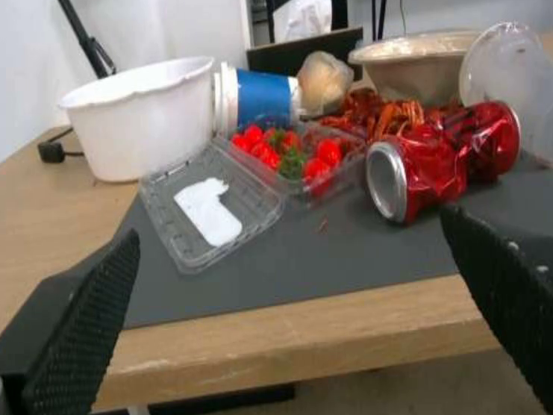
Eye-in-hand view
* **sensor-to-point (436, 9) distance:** 282 cm.
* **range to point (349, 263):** 27 cm.
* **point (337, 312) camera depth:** 24 cm.
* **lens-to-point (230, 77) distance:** 49 cm.
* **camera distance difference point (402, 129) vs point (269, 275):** 13 cm.
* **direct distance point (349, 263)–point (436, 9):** 304 cm.
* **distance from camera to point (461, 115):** 34 cm.
